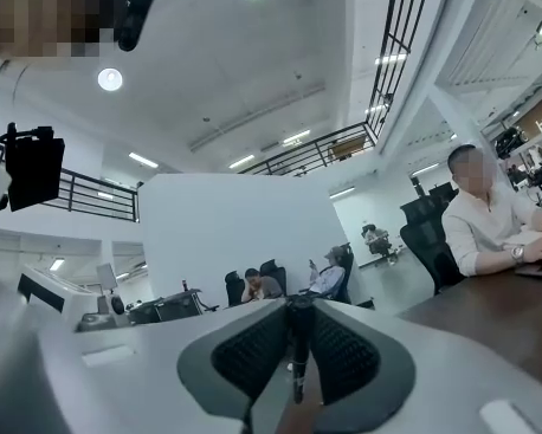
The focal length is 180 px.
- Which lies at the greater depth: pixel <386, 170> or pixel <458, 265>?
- pixel <386, 170>
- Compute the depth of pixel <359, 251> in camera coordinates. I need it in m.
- 4.24 m
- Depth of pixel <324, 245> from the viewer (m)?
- 2.39 m
